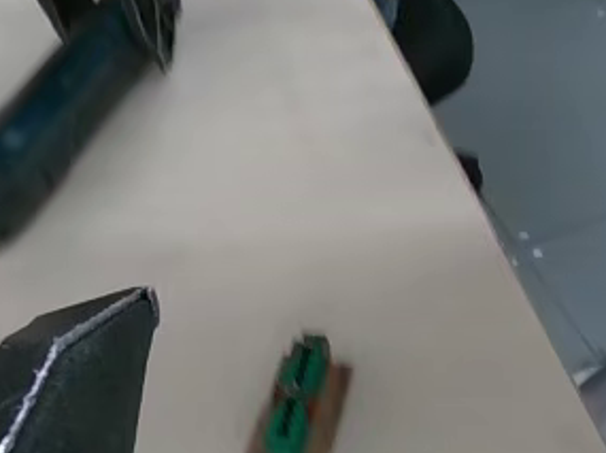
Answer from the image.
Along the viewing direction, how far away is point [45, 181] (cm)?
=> 36.8 cm
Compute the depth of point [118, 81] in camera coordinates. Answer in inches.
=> 15.7 in
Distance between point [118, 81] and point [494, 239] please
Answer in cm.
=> 19.2 cm
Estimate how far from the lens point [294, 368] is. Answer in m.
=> 0.279 m
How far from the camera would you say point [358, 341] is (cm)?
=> 29.6 cm
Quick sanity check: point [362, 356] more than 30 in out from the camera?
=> No
